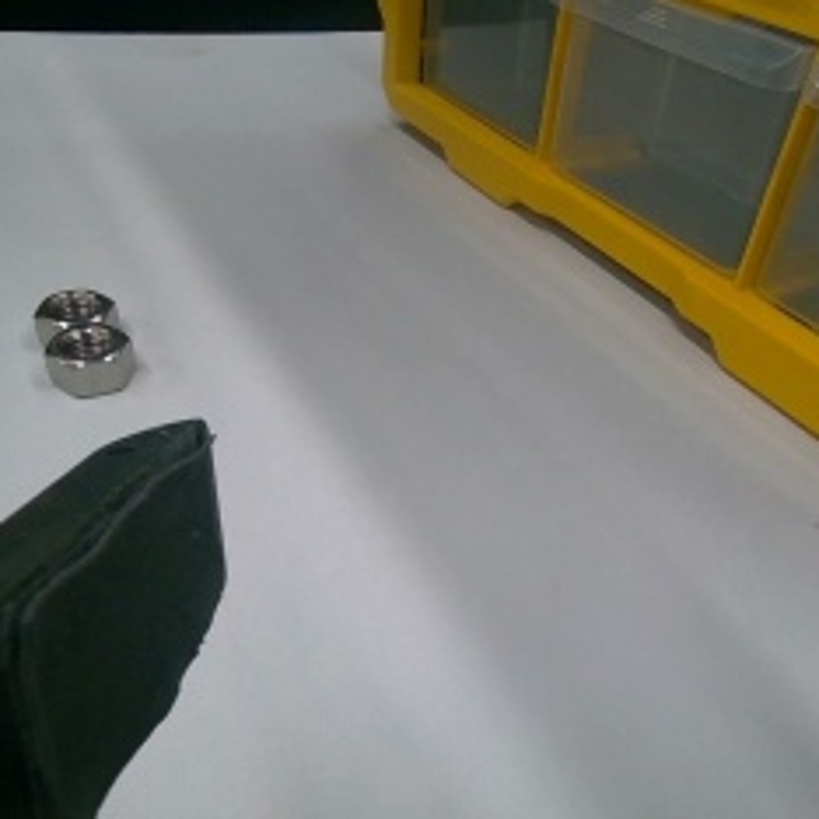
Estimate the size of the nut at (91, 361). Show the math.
Actual size ≈ 2.1 cm
Opposite edges: (91, 327), (91, 397)
Size in the image = 397 − 327 = 70 px
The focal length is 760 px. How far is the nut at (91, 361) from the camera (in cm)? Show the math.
Distance = focal length × actual size / size in the image = 760 × 2.1 / 70 = 22.8 cm
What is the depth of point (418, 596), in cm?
18.2
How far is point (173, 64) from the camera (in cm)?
47.9
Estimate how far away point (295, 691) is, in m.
0.159
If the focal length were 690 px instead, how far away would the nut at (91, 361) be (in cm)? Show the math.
Distance = focal length × actual size / size in the image = 690 × 2.1 / 70 = 20.7 cm
